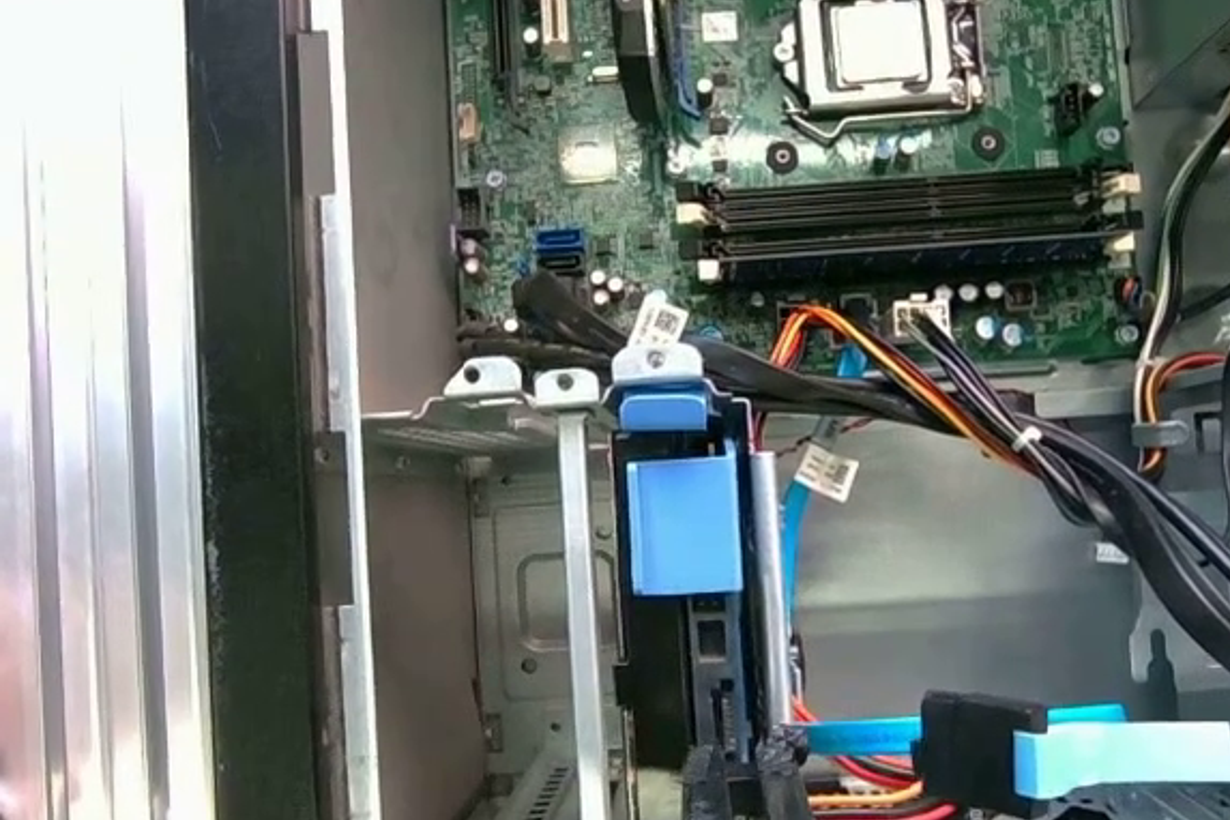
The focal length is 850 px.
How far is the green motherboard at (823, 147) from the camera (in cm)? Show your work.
Actual size: about 24.6 cm
Opposite edges: (456, 147), (1125, 147)
Size in pixels = 1125 - 456 = 669 px
Depth = focal length * actual size / size in pixels = 850 * 24.6 / 669 = 31.3 cm
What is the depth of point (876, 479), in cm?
32.4
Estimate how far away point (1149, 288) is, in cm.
31.0
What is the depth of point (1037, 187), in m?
0.302
